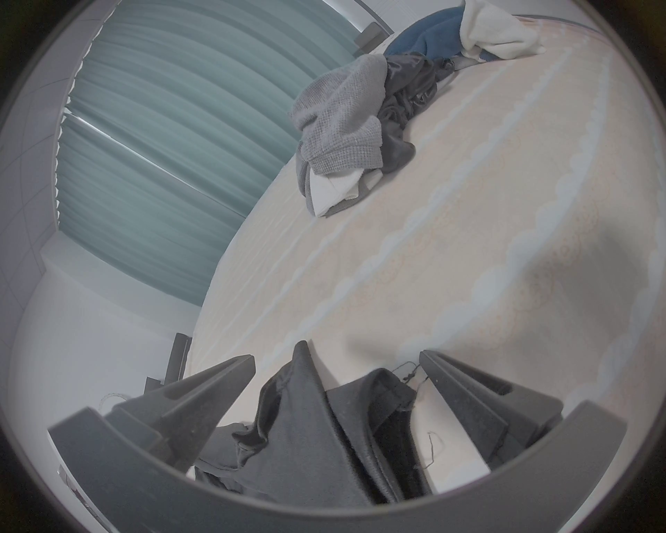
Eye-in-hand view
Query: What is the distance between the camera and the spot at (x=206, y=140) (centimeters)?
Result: around 96.6 cm
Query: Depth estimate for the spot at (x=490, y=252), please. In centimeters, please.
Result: around 8.4 cm
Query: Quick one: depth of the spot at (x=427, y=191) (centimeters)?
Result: around 13.7 cm
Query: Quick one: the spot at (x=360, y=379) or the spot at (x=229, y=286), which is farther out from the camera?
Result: the spot at (x=229, y=286)
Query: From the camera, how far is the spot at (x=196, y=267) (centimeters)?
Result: around 169.8 cm
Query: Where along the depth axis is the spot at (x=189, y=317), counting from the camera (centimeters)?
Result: around 192.0 cm
